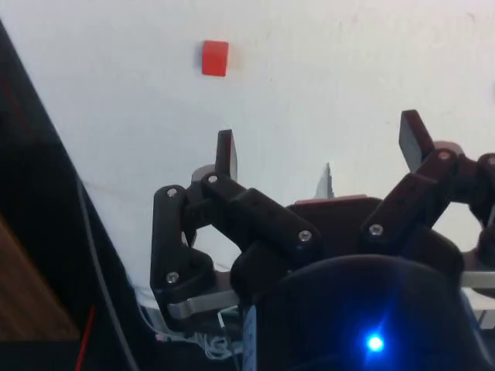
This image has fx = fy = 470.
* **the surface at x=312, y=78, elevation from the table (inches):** 0.0
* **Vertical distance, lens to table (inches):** 20.4
